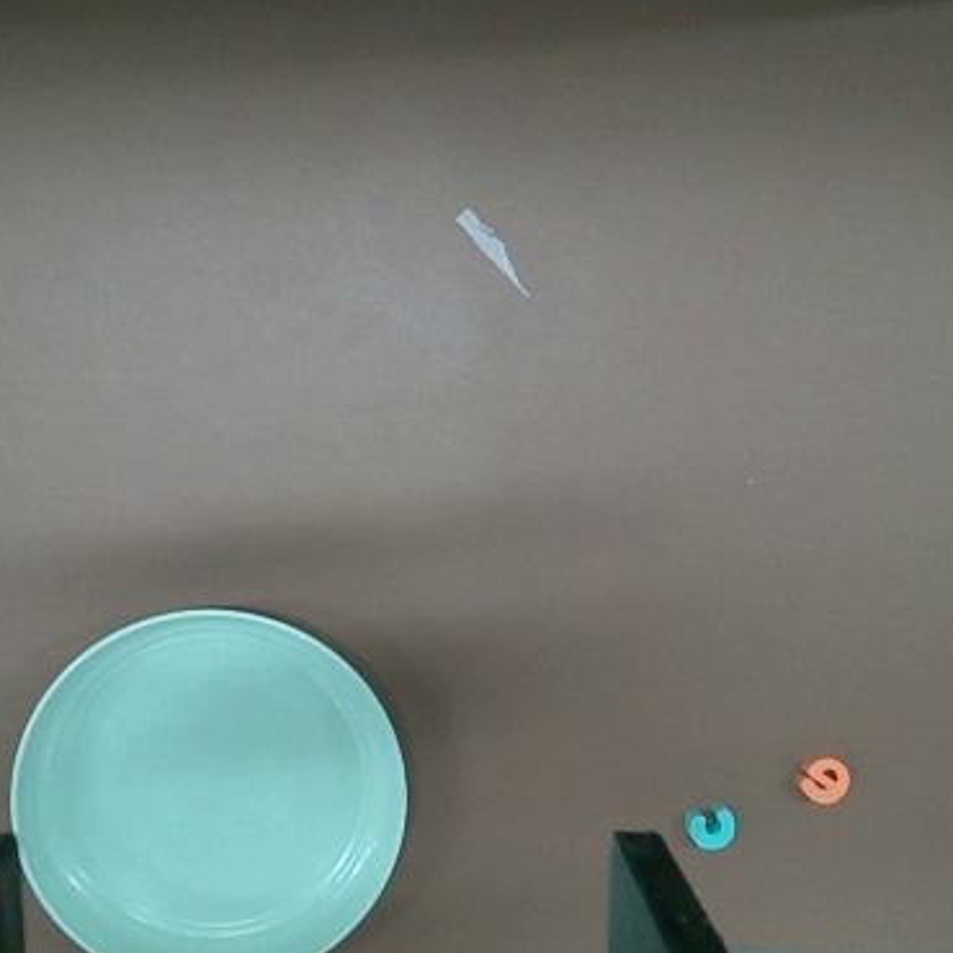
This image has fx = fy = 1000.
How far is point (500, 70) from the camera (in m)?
0.505
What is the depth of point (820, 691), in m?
0.539
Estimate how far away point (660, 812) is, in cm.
53.9
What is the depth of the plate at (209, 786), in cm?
50.5
